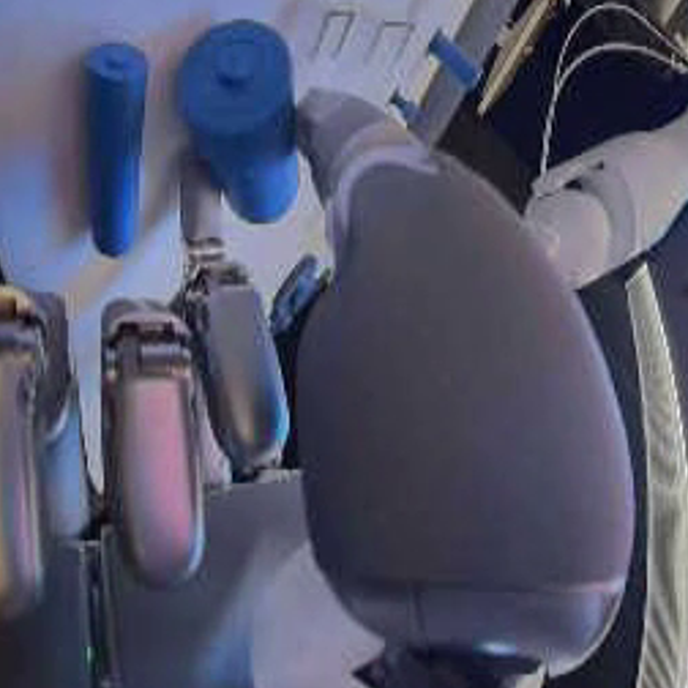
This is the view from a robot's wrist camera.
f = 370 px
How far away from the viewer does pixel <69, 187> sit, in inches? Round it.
approximately 3in

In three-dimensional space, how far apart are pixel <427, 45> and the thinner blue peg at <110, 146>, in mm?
approximately 262mm

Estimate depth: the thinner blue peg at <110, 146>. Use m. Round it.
approximately 0.07m

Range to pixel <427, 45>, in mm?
approximately 245mm

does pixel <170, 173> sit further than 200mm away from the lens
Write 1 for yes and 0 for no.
0

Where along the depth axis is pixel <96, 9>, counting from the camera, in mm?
approximately 55mm

